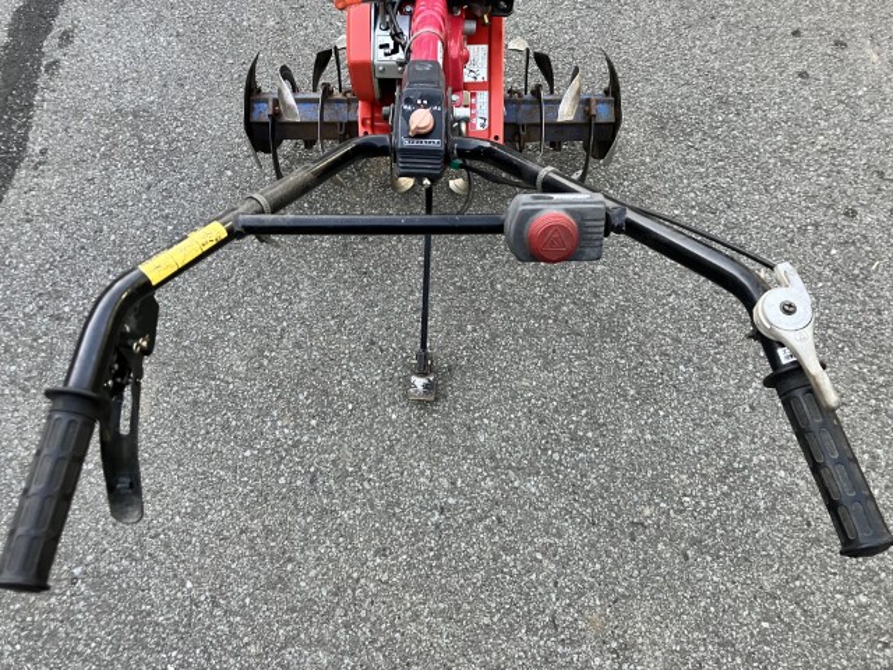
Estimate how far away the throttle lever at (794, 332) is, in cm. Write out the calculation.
Opposite edges: (784, 262), (826, 408)
Real size ≈ 12.2 cm
Size in pixels = √((826 − 784)² + (408 − 262)²) = 152 px
Focal length ≈ 720 px
Depth = focal length × real size ÷ size in pixels = 720 × 12.2 ÷ 152 = 57.8 cm
